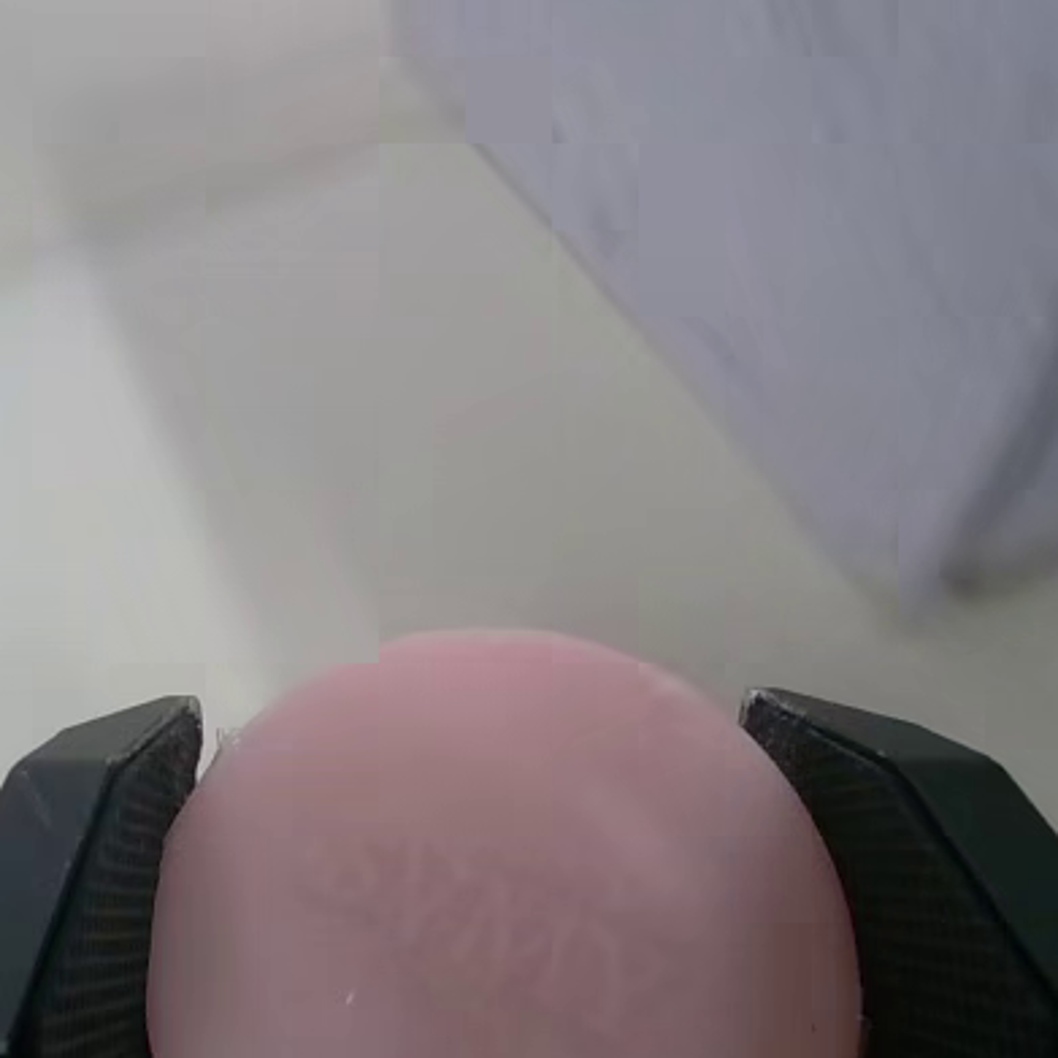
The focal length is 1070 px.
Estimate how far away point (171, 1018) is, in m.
0.074
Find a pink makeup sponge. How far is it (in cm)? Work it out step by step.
Position in the image: (507, 978)
Edges: (155, 951), (853, 951)
Size in pixels = 853 − 155 = 698 px
Physical size ≈ 5.0 cm
Distance = focal length × physical size / size in pixels = 1070 × 5.0 / 698 = 7.7 cm
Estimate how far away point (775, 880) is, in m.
0.075
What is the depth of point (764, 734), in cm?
9.5
